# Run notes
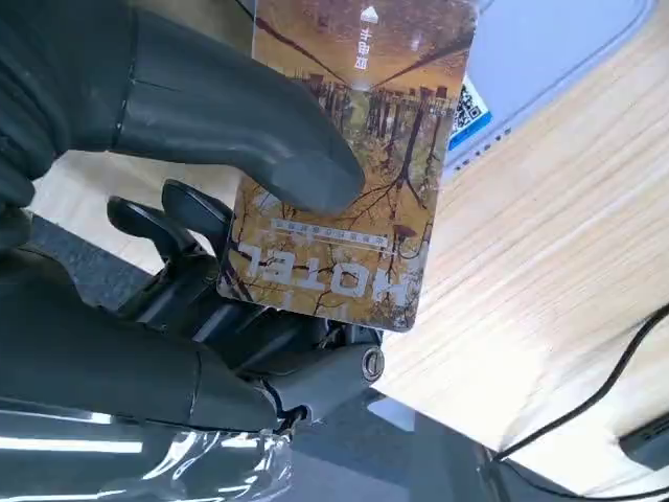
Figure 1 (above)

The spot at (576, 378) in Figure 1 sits 28.9cm from the camera.
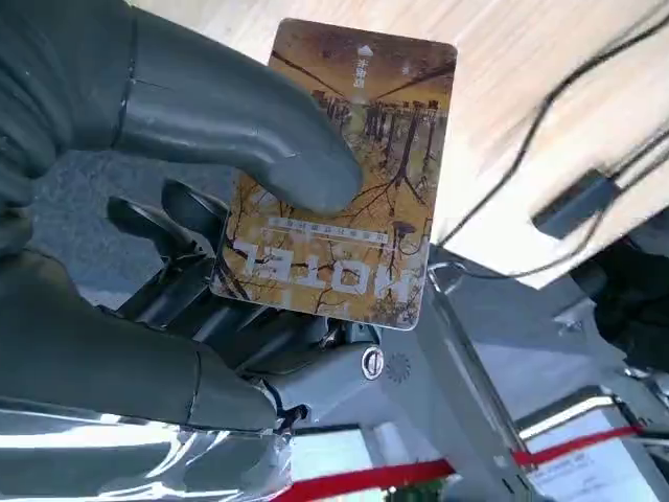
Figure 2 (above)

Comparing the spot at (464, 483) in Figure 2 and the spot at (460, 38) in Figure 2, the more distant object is the spot at (464, 483) in Figure 2.
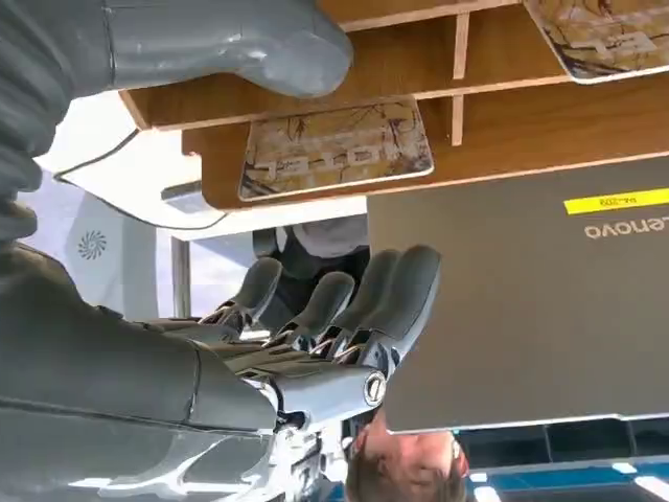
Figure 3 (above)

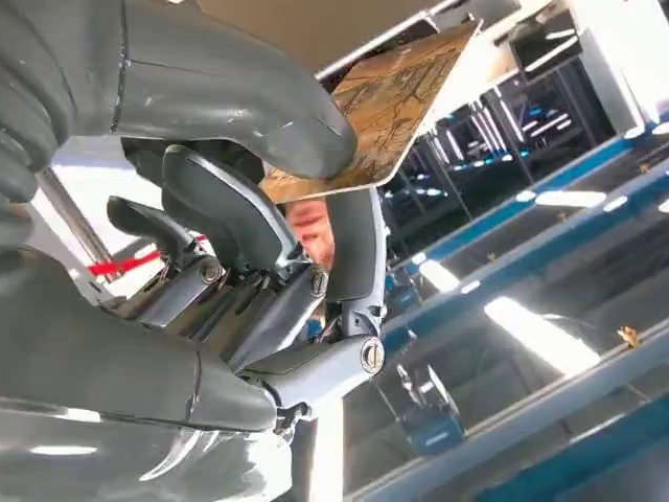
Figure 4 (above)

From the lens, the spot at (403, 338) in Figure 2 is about 145.6cm away.
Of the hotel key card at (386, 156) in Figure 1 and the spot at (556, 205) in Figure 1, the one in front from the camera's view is the hotel key card at (386, 156) in Figure 1.
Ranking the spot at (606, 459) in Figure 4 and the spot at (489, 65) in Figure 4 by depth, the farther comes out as the spot at (489, 65) in Figure 4.
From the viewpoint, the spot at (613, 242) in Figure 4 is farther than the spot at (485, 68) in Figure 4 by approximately 88.8cm.
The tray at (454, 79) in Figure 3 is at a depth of 14.2cm.
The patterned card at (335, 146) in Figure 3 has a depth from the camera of 13.5cm.
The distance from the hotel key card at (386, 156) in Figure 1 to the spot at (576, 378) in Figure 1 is 24.7cm.
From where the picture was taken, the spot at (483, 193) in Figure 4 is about 584.4cm away.
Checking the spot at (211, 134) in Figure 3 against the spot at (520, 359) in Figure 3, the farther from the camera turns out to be the spot at (520, 359) in Figure 3.
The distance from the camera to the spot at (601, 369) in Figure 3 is 25.8cm.
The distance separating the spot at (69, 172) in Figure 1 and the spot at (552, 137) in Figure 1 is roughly 20.1cm.
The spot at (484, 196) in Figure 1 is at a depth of 19.9cm.
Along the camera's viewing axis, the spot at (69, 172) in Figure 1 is 18.9cm out.
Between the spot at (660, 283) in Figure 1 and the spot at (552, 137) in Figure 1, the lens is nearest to the spot at (552, 137) in Figure 1.
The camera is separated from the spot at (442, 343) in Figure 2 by 150.2cm.
